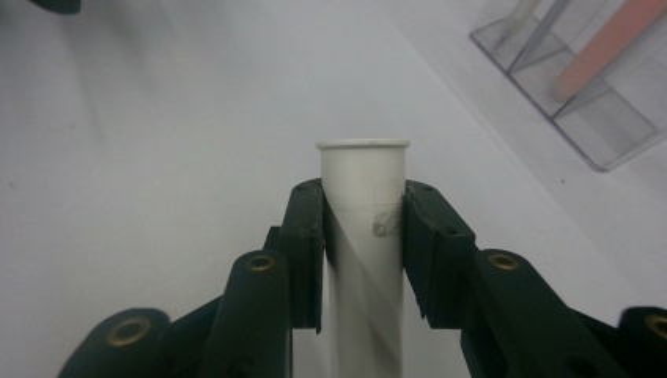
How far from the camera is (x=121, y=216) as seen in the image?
17.4 centimetres

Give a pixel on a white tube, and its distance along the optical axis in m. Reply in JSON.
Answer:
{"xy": [362, 169], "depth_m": 0.087}

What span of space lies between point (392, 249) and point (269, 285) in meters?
0.039

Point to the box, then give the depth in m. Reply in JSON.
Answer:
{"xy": [578, 111], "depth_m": 0.199}

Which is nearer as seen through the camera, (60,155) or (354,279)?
(354,279)

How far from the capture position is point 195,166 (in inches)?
7.41

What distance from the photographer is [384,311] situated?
0.294 feet

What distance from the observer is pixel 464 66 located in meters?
0.228

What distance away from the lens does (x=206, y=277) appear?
0.536 ft

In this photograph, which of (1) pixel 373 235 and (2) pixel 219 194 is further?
(2) pixel 219 194

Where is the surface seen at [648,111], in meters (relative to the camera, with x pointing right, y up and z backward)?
(0.168, 0.042, -0.180)

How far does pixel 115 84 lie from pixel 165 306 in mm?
142

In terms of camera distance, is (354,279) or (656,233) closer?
(354,279)

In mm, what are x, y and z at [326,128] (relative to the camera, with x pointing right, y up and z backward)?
(-3, 36, -203)

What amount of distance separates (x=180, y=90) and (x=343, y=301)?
179mm

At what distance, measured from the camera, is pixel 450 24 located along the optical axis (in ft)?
0.801

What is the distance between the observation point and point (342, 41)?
0.233 m

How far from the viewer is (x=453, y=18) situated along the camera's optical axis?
0.810 ft

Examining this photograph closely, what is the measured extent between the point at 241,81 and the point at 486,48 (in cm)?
16.5
